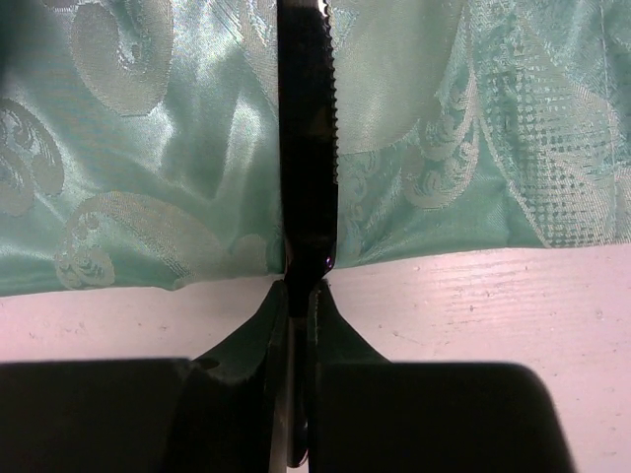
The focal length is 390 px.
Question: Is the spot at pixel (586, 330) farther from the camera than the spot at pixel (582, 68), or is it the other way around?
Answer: The spot at pixel (586, 330).

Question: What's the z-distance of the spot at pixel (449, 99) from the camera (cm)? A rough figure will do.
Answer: 11 centimetres.

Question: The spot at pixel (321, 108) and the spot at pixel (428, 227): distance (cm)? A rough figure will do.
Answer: 5 centimetres.

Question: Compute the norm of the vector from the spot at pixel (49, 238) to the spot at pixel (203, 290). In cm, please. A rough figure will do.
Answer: 6 centimetres.

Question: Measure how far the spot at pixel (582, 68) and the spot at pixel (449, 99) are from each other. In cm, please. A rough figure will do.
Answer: 3 centimetres.

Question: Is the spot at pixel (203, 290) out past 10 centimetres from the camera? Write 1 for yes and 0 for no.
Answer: 1

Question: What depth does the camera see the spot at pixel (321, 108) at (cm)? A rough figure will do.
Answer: 11 centimetres.

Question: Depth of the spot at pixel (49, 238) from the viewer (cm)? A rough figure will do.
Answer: 13 centimetres.

